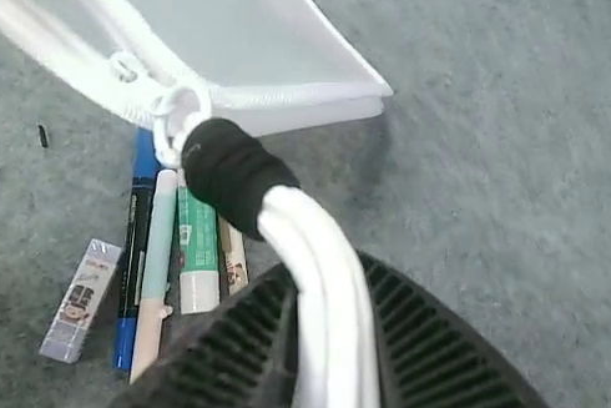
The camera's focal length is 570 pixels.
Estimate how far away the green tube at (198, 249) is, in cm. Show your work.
Real size ≈ 1.9 cm
Opposite edges: (180, 250), (218, 249)
Size in the image = √((218 − 180)² + (250 − 249)²) = 38 px
Distance from the camera = focal length × real size / size in the image = 570 × 1.9 / 38 = 28.5 cm
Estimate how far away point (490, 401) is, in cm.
8.8
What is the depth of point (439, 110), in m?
0.368
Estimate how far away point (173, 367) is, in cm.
9.0
